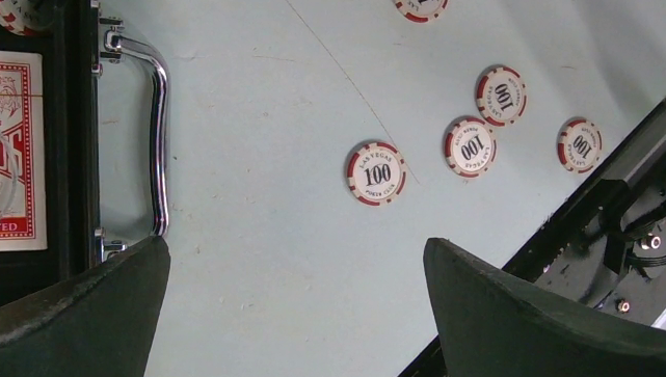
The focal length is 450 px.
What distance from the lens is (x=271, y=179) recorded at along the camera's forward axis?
10.35 inches

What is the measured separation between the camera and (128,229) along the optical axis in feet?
0.768

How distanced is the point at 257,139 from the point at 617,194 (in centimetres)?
29.0

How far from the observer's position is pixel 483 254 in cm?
32.6

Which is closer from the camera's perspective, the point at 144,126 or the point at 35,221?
the point at 35,221

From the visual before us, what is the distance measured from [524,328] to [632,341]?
2.0 centimetres

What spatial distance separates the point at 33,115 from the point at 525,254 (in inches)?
12.84

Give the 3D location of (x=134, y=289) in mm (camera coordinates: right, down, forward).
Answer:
(-53, 27, 115)

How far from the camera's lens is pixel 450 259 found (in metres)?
0.127

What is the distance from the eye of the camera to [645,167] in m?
0.371

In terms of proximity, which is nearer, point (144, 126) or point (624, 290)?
point (144, 126)

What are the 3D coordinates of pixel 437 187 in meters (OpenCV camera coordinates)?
(0.070, -0.001, 0.306)

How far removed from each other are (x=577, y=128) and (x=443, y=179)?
0.120 meters

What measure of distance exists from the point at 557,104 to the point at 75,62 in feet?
1.033

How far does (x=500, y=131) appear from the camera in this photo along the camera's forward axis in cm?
32.2

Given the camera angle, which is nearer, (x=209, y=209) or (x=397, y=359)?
(x=209, y=209)

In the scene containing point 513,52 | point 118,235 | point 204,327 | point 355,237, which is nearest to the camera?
point 118,235

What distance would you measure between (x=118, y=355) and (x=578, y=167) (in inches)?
13.54

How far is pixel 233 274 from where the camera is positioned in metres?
0.259

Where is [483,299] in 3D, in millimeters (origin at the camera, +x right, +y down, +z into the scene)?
(34, 25, 104)

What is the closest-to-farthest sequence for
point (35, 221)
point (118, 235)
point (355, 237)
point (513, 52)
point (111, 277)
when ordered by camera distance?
point (111, 277) < point (35, 221) < point (118, 235) < point (355, 237) < point (513, 52)

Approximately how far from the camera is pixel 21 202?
7.57 inches

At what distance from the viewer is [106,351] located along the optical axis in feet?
0.322
